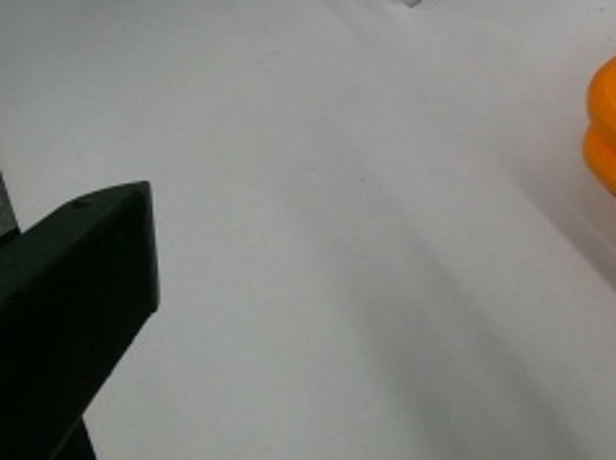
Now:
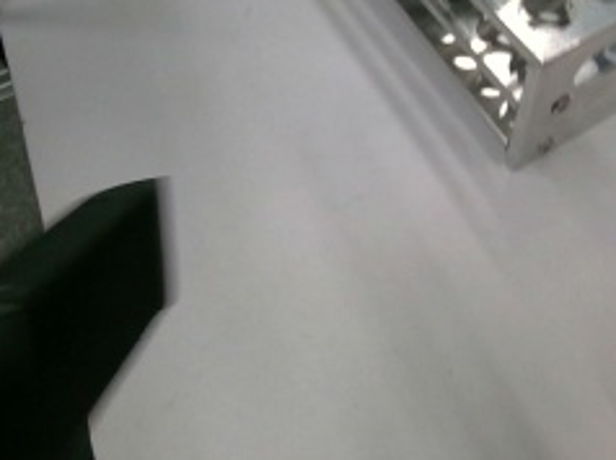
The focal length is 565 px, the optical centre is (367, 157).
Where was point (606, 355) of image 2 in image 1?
[505, 138]
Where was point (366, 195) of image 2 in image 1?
[278, 51]
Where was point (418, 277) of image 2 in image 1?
[329, 108]
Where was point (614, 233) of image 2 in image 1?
[507, 40]
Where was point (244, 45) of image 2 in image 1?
out of view
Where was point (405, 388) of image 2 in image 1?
[322, 198]
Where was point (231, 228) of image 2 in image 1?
[158, 100]
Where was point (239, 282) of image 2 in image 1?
[168, 142]
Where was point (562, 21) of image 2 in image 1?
out of view
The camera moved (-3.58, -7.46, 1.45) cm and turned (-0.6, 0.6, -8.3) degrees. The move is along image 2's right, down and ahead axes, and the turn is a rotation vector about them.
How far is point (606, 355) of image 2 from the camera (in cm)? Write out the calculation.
Match in image 1: (505, 138)
Lens distortion: small
Without the rotation = (505, 138) rotated by (0.6, -0.6, 8.3) degrees = (501, 152)
Parallax in y = 152 - 355 = -203 px
Pixels from centre = 152 - 157 = -5 px
Depth = (focal length * move down - pixels from centre * move ahead) / parallax = (565 * (-7.46) - (-5) * 1.45) / (-203) = (-4214.9 - (-7.25)) / (-203) = -4207.65 / (-203) = 20.7 cm
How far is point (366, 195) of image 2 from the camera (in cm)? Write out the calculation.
Match in image 1: (278, 51)
Lens distortion: small
Without the rotation = (278, 51) rotated by (0.6, -0.6, 8.3) degrees = (288, 32)
Parallax in y = 32 - 195 = -163 px
Pixels from centre = 32 - 157 = -125 px
Depth = (focal length * move down - pixels from centre * move ahead) / parallax = (565 * (-7.46) - (-125) * 1.45) / (-163) = (-4214.9 - (-181.25)) / (-163) = -4033.65 / (-163) = 24.7 cm
